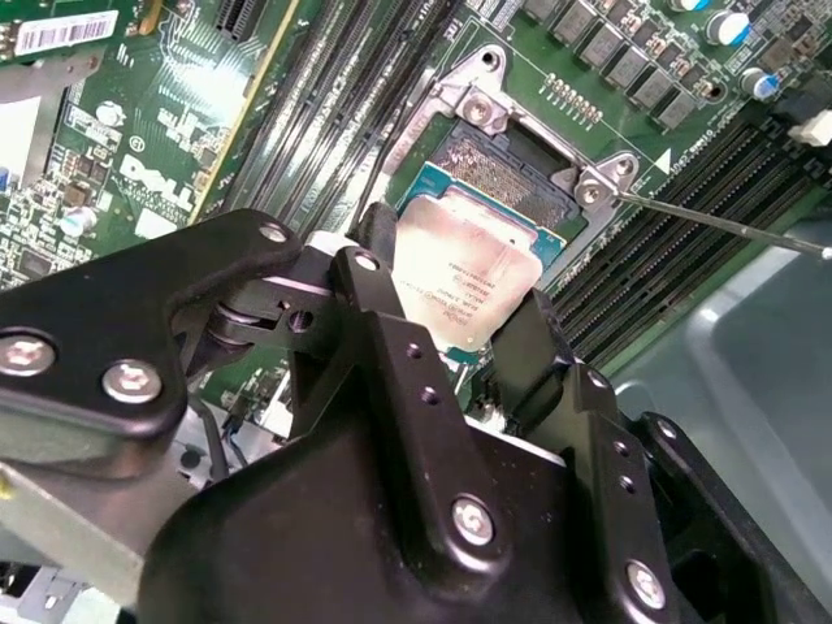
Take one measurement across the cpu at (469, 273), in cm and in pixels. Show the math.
Actual size ≈ 4.5 cm
Endpoints: (395, 225), (518, 305)
Apparent size = √((518 − 395)² + (305 − 225)²) = 147 px
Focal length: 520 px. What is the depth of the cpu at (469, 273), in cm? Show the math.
Depth = focal length × actual size / apparent size = 520 × 4.5 / 147 = 15.9 cm
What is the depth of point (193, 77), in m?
0.16
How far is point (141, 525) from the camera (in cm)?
6.0
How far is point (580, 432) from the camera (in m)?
0.10
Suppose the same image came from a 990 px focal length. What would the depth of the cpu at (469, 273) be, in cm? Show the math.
Depth = focal length × actual size / apparent size = 990 × 4.5 / 147 = 30.3 cm
